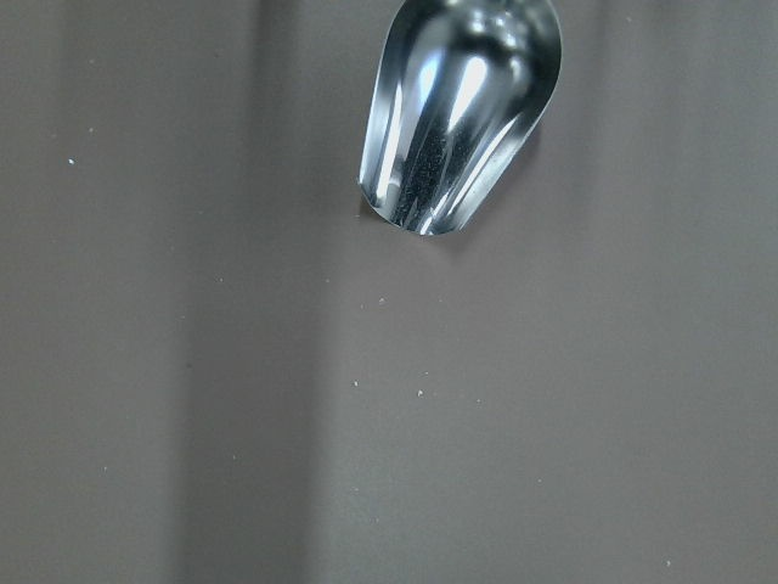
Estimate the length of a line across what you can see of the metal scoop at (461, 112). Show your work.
Real size ≈ 9.2 cm
Endpoints: (373, 96), (534, 126)
Size in the image = √((534 − 373)² + (126 − 96)²) = 164 px
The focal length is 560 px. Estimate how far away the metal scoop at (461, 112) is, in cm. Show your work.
Distance = focal length × real size ÷ size in the image = 560 × 9.2 ÷ 164 = 31.4 cm
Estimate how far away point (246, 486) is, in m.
0.357
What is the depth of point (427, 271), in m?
0.348
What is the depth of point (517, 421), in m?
0.351
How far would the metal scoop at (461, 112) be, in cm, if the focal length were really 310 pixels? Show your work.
Distance = focal length × real size ÷ size in the image = 310 × 9.2 ÷ 164 = 17.4 cm
